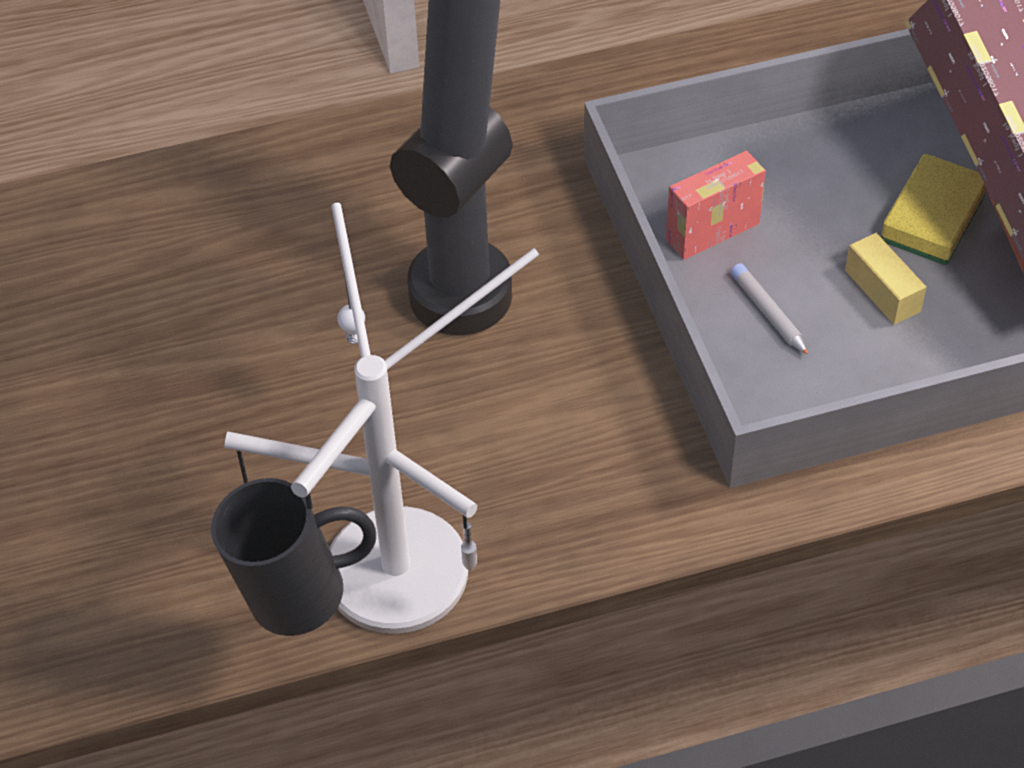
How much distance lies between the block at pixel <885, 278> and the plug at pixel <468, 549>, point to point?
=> 0.50 m.
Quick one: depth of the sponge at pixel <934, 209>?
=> 1.78 m.
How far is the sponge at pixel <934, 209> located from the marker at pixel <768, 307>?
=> 0.19 m.
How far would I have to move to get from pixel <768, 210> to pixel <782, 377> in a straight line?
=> 0.20 m.
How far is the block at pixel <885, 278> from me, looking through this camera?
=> 1.72 m.
